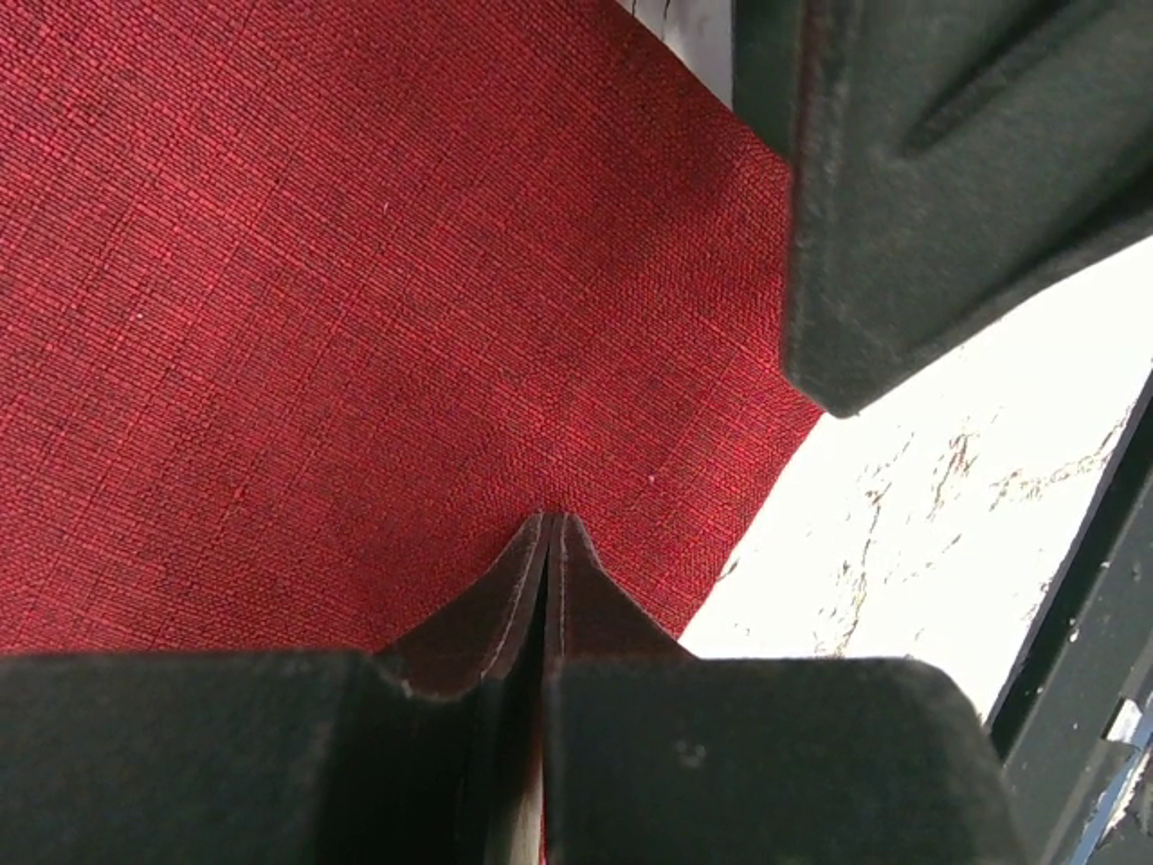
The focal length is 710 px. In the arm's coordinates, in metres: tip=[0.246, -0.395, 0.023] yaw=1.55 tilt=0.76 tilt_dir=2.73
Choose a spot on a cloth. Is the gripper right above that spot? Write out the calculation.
Cloth: at (373, 280)
Where the gripper would land: (547, 526)
Error right in the picture ≈ -0.034 m
Error up in the picture ≈ 0.051 m
Picture right, in the arm's axes = (cos(yaw), sin(yaw)) = (cos(1.55), sin(1.55)) = (0.021, 1.000)
Picture up, in the arm's axes = (-sin(yaw), cos(yaw)) = (-1.000, 0.021)
Move = error right × picture right + error up × picture up = -0.034 × (0.021, 1.000) + 0.051 × (-1.000, 0.021) = (-0.052, -0.033) m
Goal = tip + move = (0.246, -0.395) + (-0.052, -0.033) = (0.194, -0.428) m
Length of the move = √((-0.052)² + (-0.033)²) = 0.062 m
Lined up (within 0.02 m)? 0.062 ≥ 0.02, so no
